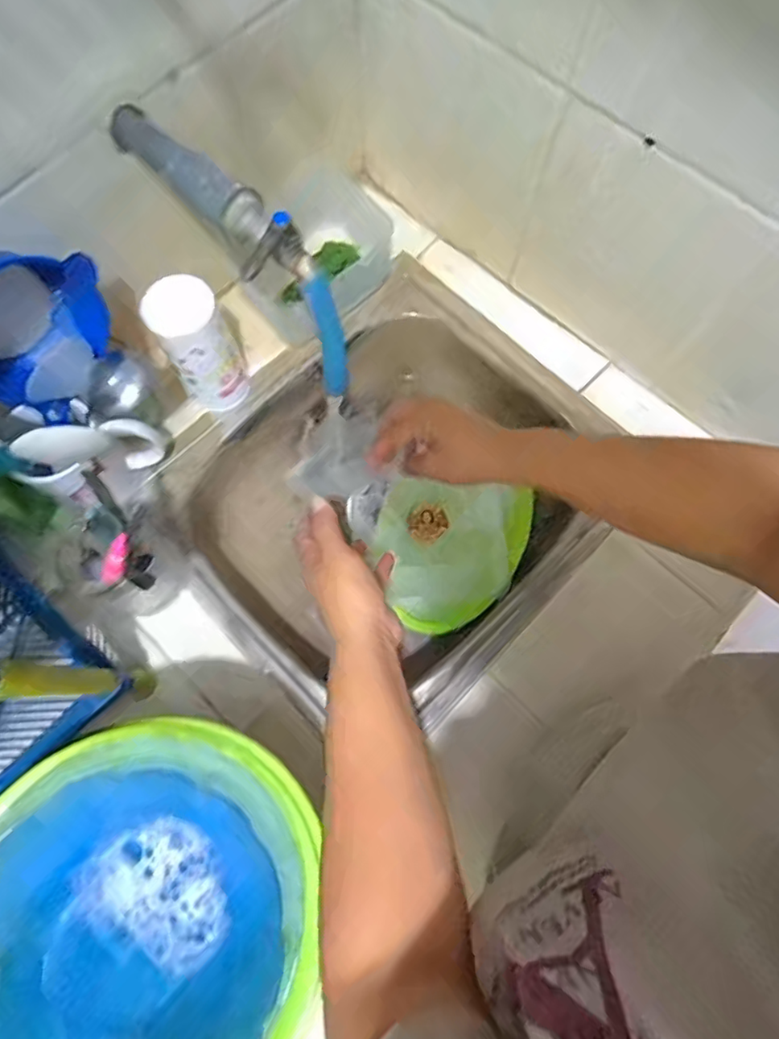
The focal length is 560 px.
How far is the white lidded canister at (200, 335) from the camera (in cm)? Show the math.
Opposite edges: (158, 280), (239, 405)
True size ≈ 14.5 cm
Size in the image = √((239 − 158)² + (405 − 280)²) = 149 px
Distance from the camera = focal length × true size ÷ size in the image = 560 × 14.5 ÷ 149 = 54.5 cm
